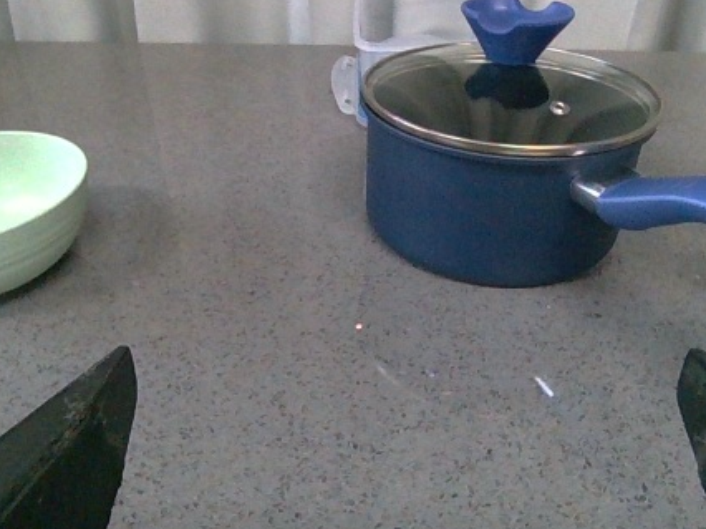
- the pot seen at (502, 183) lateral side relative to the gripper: right
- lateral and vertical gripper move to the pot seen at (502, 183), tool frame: 7.3 centimeters to the right / 8.2 centimeters down
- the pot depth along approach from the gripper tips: 22.1 centimeters
